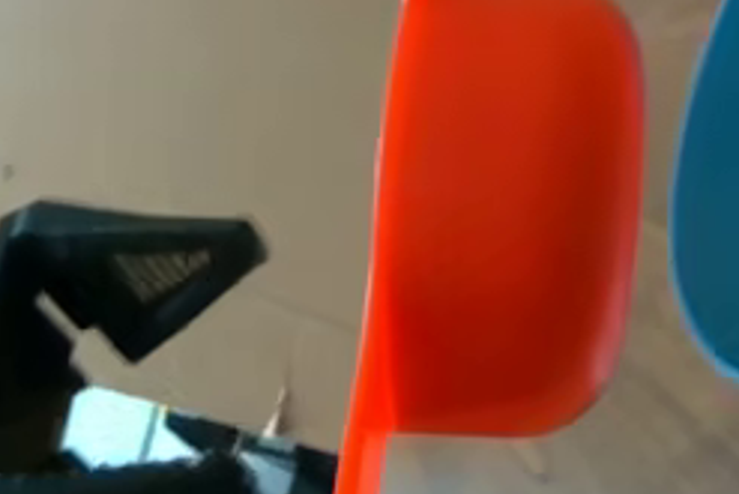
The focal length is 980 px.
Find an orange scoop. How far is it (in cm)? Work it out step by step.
Pixel: (516, 106)
Edges: (368, 298), (621, 330)
Size in pixels = sqrt((621 - 368)**2 + (330 - 298)**2) = 255 px
Physical size ~ 2.9 cm
Distance from the camera = focal length * physical size / size in pixels = 980 * 2.9 / 255 = 11.1 cm
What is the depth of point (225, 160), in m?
1.005
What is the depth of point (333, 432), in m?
1.097
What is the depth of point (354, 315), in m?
1.058
